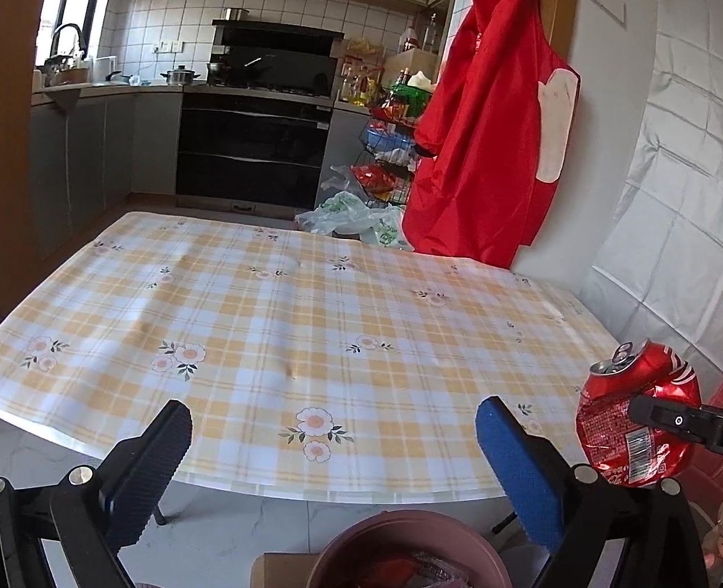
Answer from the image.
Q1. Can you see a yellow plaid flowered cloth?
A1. Yes.

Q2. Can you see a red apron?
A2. Yes.

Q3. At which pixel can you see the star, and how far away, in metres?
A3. Not in view.

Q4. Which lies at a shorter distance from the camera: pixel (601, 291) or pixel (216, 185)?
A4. Pixel (601, 291).

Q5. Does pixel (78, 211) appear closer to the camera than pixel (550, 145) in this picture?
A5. No.

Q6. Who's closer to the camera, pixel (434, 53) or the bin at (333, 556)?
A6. The bin at (333, 556).

